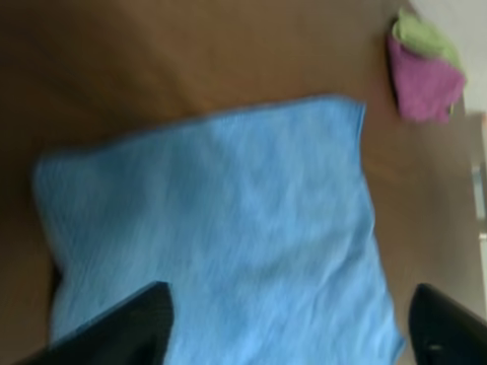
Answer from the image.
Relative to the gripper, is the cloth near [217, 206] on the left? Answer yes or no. yes
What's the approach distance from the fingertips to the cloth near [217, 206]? roughly 4.3 inches
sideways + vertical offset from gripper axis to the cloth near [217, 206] 1.7 inches left, then 1.2 inches down
